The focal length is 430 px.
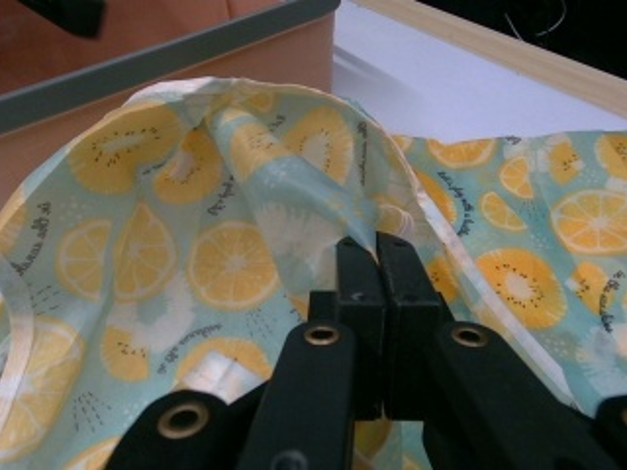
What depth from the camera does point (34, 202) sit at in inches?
5.59

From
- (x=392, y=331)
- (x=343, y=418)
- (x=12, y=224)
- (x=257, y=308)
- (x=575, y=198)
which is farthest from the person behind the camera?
(x=575, y=198)

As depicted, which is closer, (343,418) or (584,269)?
(343,418)

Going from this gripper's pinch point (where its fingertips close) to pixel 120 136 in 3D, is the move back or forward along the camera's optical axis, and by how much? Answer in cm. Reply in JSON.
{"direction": "forward", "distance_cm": 3.9}

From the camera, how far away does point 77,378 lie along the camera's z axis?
188 mm

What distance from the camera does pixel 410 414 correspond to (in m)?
0.080

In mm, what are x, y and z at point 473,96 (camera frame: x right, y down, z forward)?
(130, -112, 341)

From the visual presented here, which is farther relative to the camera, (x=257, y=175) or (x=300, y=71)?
(x=300, y=71)

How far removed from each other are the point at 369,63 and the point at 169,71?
8.34 inches

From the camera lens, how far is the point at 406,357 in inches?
3.10

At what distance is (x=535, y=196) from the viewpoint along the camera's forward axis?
0.255m

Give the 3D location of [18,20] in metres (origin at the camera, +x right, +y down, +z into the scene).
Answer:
(-0.222, -0.162, 0.326)

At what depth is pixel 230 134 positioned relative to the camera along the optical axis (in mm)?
160

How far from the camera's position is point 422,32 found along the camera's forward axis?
0.442m

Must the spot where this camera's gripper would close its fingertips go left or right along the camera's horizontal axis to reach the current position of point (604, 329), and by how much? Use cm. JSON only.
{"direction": "right", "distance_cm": 12.5}

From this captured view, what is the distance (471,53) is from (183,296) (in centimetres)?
34.0

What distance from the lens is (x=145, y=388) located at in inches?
7.60

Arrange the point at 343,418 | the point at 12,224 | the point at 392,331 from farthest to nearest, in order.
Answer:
the point at 12,224
the point at 392,331
the point at 343,418

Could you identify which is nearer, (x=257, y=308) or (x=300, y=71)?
(x=257, y=308)

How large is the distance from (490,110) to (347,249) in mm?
273

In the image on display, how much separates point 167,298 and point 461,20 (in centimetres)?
44.3

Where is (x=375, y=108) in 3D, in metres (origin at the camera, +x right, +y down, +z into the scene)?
(0.050, -0.101, 0.339)

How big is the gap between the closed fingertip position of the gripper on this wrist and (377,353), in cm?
3.6

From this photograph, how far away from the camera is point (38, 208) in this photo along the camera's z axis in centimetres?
14.5

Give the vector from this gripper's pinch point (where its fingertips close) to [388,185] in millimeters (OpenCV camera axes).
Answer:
(19, -27, 65)

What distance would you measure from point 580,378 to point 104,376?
0.693ft

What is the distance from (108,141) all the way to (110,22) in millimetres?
282
